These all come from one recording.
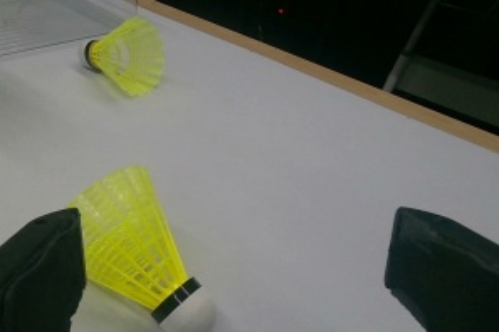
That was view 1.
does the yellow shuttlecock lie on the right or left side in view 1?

left

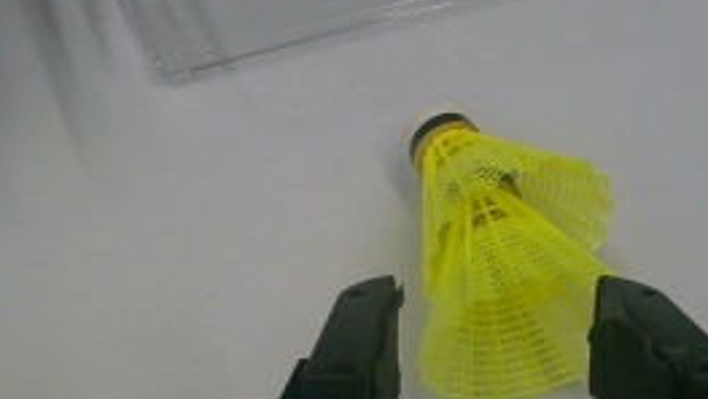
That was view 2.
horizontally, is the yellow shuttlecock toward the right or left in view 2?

right

